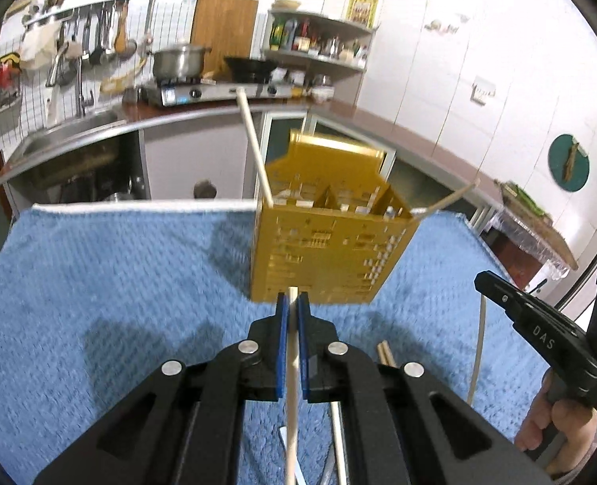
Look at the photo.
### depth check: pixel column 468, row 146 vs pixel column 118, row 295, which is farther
pixel column 468, row 146

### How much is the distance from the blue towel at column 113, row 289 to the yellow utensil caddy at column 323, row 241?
24.2 centimetres

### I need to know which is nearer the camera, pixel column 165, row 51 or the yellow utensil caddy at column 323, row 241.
the yellow utensil caddy at column 323, row 241

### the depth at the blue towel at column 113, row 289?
22.1 centimetres

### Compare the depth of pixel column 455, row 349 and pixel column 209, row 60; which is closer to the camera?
pixel column 455, row 349

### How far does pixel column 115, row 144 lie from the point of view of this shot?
69.1 centimetres

